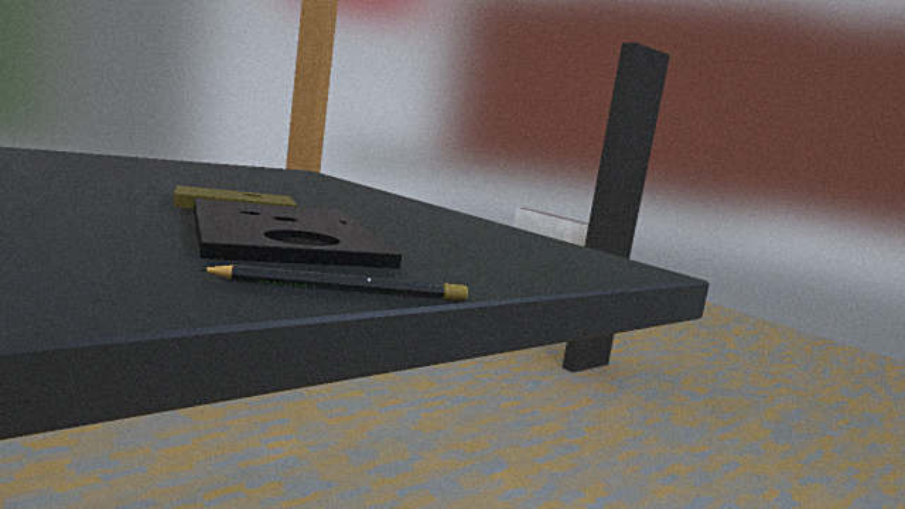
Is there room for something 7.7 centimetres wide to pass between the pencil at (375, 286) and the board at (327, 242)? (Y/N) N
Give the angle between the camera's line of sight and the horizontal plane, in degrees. 11
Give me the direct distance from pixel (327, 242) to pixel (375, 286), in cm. 9.7
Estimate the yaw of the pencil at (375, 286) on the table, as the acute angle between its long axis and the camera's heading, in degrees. 77
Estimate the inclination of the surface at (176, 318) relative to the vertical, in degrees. 90
